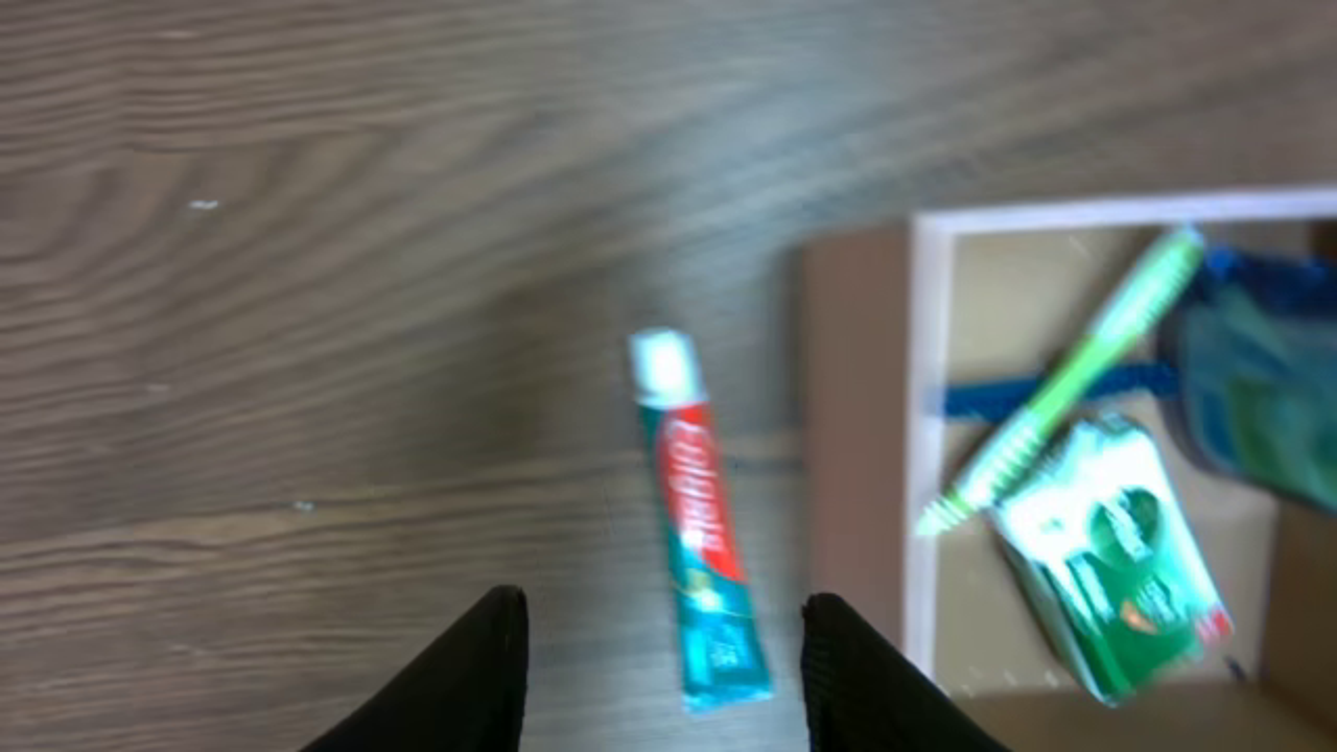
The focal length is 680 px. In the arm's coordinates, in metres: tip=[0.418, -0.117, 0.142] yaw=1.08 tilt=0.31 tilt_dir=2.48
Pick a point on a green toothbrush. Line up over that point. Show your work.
Green toothbrush: pixel (1154, 285)
Where the gripper would land: (646, 408)
Gap right in the image ≈ 0.168 m
Gap up in the image ≈ 0.047 m
Image right, in the arm's axes = (cos(yaw), sin(yaw)) = (cos(1.08), sin(1.08)) = (0.471, 0.882)
Image up, in the arm's axes = (-sin(yaw), cos(yaw)) = (-0.882, 0.471)
Move = gap right × image right + gap up × image up = 0.168 × (0.471, 0.882) + 0.047 × (-0.882, 0.471) = (0.038, 0.170) m
New position = tip + move = (0.418, -0.117) + (0.038, 0.170) = (0.456, 0.053) m
Distance to move = √(0.038² + 0.170²) = 0.174 m
Lined up to begin with (within 0.02 m)? 0.174 ≥ 0.02, so no
